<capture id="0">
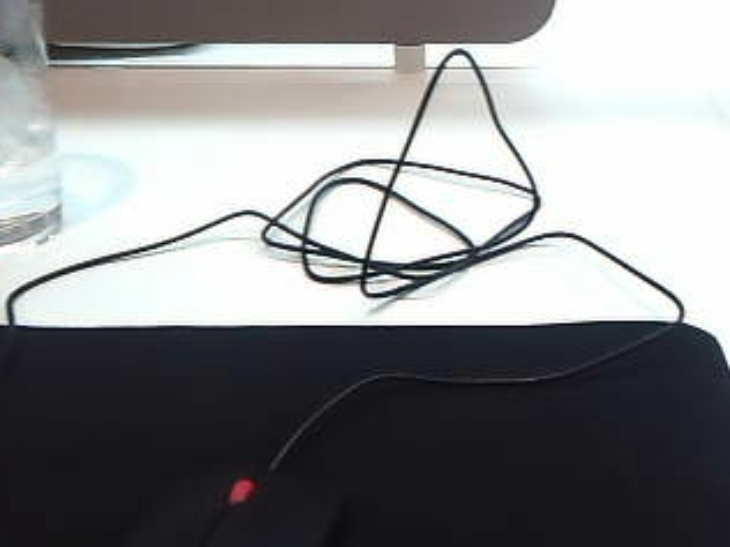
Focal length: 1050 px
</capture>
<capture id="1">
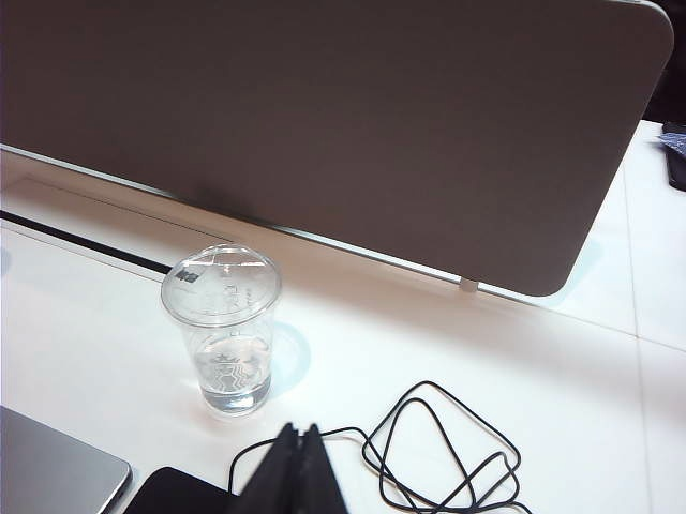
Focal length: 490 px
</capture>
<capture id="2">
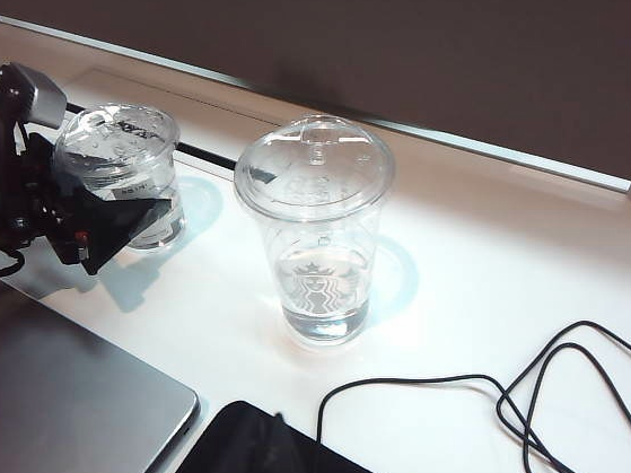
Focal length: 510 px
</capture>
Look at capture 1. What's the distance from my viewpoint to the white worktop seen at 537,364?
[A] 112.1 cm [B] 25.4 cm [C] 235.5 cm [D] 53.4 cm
D
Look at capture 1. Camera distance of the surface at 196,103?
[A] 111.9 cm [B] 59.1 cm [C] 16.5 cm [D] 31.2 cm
B
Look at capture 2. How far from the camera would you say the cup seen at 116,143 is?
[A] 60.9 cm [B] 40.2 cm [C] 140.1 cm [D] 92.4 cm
B
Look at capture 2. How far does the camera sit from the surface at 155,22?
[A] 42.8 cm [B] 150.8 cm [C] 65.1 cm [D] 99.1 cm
C
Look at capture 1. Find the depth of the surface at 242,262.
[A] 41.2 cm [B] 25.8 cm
A
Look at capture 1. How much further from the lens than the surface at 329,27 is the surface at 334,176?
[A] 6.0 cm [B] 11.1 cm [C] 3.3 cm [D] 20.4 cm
B
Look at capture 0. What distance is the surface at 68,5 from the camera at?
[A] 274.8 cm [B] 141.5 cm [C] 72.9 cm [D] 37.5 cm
C
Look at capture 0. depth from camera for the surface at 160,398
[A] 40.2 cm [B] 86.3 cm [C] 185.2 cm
A
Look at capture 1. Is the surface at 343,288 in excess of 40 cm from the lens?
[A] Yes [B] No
A
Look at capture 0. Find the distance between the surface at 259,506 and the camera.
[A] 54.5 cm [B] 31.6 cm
B
